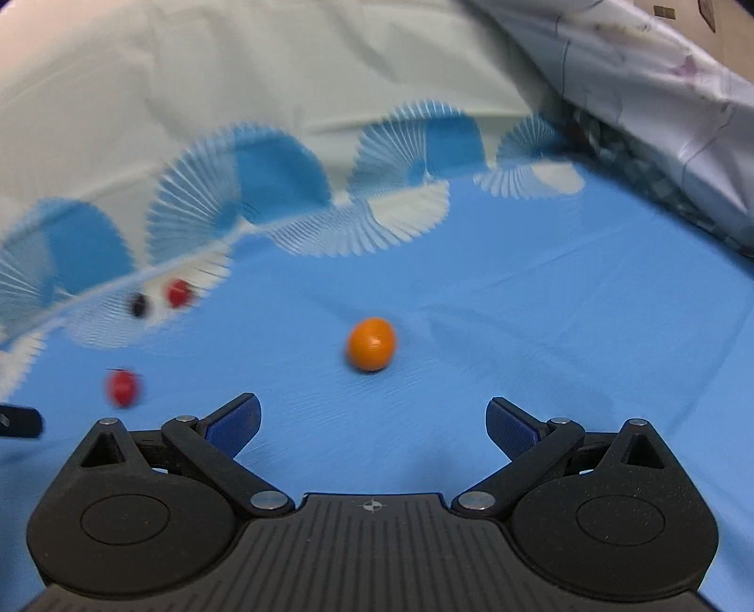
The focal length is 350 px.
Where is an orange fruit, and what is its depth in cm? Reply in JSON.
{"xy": [371, 344], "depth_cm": 24.7}
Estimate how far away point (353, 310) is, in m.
0.309
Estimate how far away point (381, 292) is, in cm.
32.5
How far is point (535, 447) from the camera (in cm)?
7.5
